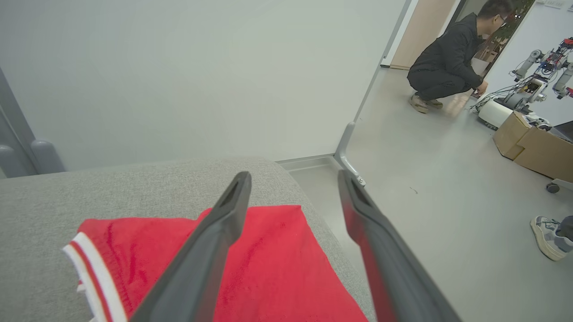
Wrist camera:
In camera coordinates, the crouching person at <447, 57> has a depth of 185 cm.
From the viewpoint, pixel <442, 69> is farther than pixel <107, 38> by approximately 149 cm.
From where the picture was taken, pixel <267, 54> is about 60 cm away.
